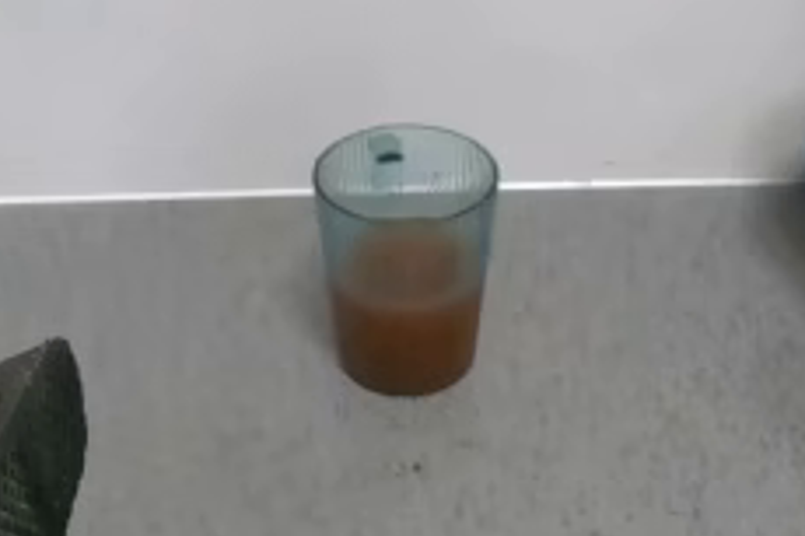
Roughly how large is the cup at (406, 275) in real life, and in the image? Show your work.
Actual span ≈ 12.9 cm
Endpoints: (406, 127), (406, 394)
Span in the image = 394 - 127 = 267 px
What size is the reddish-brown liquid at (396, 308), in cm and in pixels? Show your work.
Actual span ≈ 6.9 cm
Endpoints: (334, 308), (481, 308)
Span in the image = 481 - 334 = 147 px
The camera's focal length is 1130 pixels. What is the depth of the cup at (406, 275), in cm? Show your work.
Distance from the camera = focal length · actual span / span in the image = 1130 · 12.9 / 267 = 54.6 cm
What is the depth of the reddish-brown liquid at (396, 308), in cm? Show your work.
Distance from the camera = focal length · actual span / span in the image = 1130 · 6.9 / 147 = 53.0 cm
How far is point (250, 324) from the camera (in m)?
0.607
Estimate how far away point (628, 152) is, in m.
0.684
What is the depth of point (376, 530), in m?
0.504
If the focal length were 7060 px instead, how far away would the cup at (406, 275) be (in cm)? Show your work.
Distance from the camera = focal length · actual span / span in the image = 7060 · 12.9 / 267 = 341.1 cm
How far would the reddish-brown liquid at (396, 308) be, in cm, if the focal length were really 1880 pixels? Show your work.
Distance from the camera = focal length · actual span / span in the image = 1880 · 6.9 / 147 = 88.2 cm
